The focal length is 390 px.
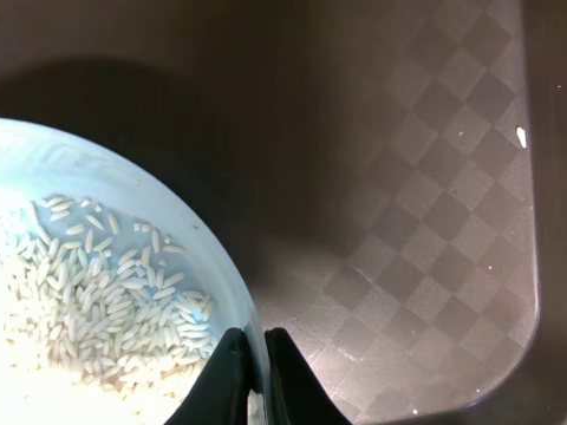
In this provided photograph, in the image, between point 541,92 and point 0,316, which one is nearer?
point 0,316

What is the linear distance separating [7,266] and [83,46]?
0.214ft

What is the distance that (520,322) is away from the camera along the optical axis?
13.2 centimetres

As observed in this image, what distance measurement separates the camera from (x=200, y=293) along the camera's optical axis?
108 mm

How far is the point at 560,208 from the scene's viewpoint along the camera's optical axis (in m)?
0.124

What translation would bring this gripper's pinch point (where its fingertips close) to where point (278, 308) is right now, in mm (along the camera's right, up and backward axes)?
(7, 4, -25)

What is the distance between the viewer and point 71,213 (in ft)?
0.332

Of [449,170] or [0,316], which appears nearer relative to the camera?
[0,316]

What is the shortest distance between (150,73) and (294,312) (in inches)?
3.29

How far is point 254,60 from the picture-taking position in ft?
0.364

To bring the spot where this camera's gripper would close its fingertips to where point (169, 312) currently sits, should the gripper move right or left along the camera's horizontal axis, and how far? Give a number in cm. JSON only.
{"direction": "left", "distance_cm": 2.4}

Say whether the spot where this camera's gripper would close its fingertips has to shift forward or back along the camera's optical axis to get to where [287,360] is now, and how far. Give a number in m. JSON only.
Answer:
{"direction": "back", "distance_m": 0.019}

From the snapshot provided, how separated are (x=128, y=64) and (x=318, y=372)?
11.1 centimetres

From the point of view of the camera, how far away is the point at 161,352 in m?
0.108

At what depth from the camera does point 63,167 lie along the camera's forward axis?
97mm

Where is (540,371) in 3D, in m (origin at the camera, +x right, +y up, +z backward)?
(0.082, -0.051, -0.129)

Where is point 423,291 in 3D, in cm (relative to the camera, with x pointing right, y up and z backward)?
(4.4, -2.5, -12.6)

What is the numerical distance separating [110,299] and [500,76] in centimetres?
13.3

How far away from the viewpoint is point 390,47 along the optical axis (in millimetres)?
116

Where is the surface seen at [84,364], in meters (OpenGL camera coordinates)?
(-0.057, -0.044, -0.105)

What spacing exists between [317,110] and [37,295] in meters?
0.097

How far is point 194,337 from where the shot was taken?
0.108 m

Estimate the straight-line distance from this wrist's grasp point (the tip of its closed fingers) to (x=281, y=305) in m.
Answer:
0.027

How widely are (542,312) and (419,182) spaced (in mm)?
60
